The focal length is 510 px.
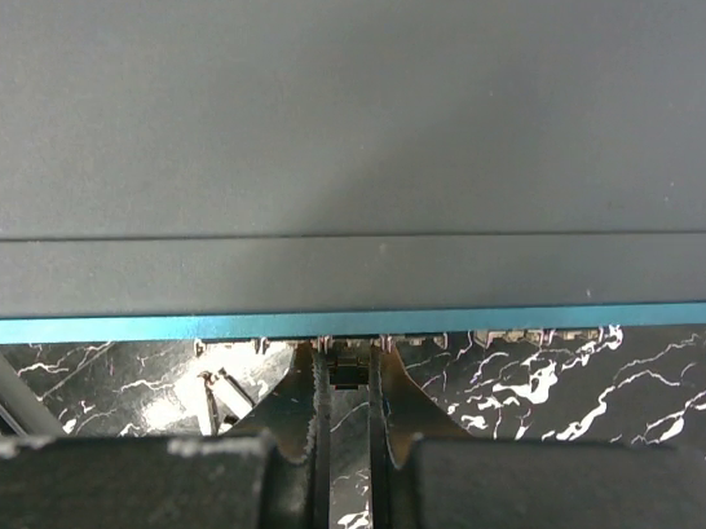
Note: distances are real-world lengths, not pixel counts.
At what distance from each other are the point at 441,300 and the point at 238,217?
0.045 metres

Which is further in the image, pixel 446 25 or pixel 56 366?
pixel 56 366

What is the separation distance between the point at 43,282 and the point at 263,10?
0.069 metres

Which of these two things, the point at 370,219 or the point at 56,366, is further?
the point at 56,366

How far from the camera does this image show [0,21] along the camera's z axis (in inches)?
3.82

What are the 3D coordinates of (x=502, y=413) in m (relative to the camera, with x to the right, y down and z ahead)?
(0.131, 0.130, 0.439)

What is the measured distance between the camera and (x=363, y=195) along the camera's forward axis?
0.105 metres

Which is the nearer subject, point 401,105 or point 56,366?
point 401,105

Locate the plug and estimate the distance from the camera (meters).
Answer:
(348, 377), 0.131 meters

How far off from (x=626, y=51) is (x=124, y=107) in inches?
4.12

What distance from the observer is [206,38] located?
10.0 cm

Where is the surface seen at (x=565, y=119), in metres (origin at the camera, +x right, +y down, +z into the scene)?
(0.045, -0.031, 0.108)

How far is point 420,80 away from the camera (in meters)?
0.105

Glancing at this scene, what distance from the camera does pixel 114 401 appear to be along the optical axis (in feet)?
1.417

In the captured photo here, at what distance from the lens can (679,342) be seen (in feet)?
1.436

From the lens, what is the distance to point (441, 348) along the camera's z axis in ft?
1.422

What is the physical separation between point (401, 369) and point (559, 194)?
5.1 cm

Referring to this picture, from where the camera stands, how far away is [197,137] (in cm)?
10.1
